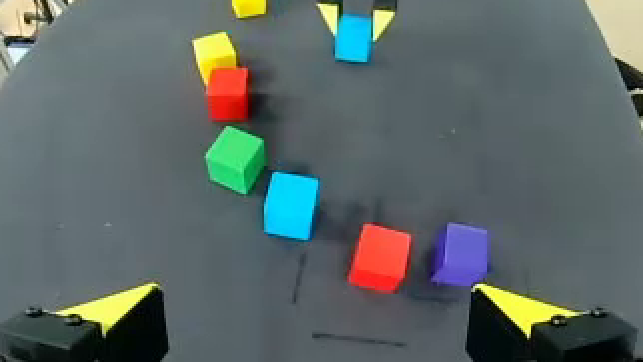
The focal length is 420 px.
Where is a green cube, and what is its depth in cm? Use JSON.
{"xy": [236, 157], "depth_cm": 27.3}
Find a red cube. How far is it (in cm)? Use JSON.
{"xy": [384, 253], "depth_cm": 24.0}
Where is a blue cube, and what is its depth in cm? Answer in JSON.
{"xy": [290, 197], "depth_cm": 25.7}
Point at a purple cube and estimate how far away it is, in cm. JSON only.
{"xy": [464, 247], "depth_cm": 24.6}
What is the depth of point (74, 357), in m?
0.060
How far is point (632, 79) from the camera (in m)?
0.781
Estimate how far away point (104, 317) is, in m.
0.081
